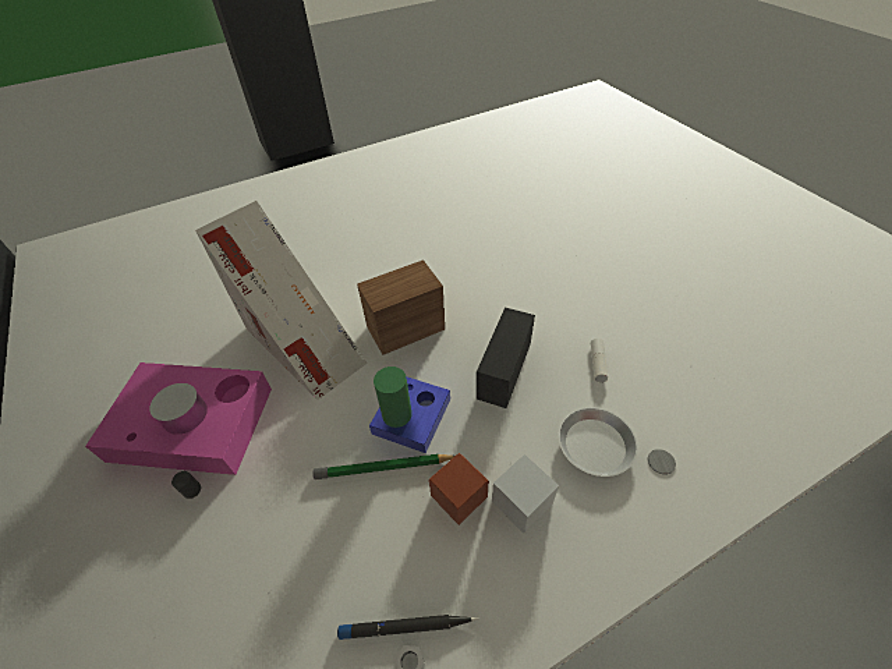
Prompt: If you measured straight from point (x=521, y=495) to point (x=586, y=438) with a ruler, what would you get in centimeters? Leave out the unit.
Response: 10.7

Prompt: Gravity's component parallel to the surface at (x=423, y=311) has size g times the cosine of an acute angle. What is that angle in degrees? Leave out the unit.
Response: 0

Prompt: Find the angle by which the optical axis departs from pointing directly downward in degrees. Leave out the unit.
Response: 41

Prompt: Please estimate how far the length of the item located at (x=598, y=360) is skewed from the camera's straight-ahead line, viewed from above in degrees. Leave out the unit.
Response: 8

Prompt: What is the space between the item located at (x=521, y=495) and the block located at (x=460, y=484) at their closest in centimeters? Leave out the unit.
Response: 0.5

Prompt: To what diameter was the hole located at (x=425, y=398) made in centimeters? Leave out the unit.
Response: 1.8

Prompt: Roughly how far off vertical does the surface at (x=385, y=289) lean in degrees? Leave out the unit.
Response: 90

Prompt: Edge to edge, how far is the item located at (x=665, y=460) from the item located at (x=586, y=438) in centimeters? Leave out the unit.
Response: 1.6

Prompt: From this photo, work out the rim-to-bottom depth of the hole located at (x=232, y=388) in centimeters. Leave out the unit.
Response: 1.7

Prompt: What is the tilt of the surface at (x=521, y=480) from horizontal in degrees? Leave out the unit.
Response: 0

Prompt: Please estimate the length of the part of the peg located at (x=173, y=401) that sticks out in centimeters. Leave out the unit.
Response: 2.4

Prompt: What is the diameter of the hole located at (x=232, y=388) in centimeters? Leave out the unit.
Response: 3.4

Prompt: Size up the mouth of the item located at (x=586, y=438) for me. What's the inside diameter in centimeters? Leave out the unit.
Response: 7.0

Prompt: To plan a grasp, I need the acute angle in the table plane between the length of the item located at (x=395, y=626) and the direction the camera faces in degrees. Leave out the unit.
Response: 88

